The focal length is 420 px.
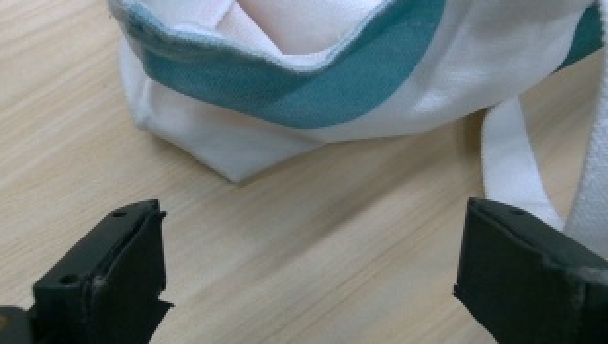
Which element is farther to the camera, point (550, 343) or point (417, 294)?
point (417, 294)

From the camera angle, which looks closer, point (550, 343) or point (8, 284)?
point (550, 343)

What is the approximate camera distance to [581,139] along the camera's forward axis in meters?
0.189

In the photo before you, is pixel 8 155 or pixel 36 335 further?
pixel 8 155

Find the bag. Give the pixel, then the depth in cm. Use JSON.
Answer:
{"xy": [335, 47], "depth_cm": 11.0}

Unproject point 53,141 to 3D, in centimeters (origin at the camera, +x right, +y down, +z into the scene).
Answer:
(-11.2, -1.4, 18.2)

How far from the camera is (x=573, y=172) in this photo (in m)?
0.183

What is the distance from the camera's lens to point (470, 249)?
95mm

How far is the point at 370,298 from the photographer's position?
0.161 metres

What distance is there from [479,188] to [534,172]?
0.022 meters

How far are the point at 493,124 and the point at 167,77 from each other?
0.450ft

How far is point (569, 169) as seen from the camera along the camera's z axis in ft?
0.598

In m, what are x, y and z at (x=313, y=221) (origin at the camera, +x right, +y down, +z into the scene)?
(0.004, 0.020, 0.173)

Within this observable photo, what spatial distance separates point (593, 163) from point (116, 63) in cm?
19.2

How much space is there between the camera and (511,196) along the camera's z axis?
0.578 ft

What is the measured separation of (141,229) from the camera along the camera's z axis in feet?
0.281

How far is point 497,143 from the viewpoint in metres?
0.184

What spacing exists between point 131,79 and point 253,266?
0.294ft
